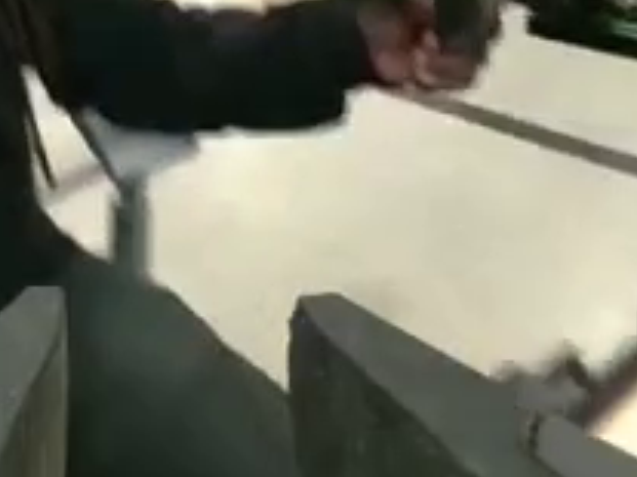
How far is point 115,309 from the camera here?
2.812 feet

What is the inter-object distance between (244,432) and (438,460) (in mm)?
744

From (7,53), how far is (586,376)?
0.50m

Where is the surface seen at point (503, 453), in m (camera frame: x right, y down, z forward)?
(0.011, 0.014, 0.072)

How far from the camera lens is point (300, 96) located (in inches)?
30.11

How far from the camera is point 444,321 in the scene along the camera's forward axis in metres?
1.74

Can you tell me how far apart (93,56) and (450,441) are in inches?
30.97

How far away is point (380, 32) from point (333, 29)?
4.7 cm

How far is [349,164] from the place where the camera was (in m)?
2.16

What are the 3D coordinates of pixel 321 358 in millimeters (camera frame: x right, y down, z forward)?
(0, 11, 92)

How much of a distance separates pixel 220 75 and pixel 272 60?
0.05m

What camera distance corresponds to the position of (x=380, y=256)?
1.90 m

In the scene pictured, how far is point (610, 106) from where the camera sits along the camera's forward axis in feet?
7.47

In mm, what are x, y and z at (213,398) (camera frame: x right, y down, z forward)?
(-86, 127, 811)

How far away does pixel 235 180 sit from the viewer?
2.15m

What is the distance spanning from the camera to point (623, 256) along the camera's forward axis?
1856 mm

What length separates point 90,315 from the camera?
2.763 feet

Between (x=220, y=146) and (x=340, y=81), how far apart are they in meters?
1.55

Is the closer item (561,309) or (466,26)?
(466,26)
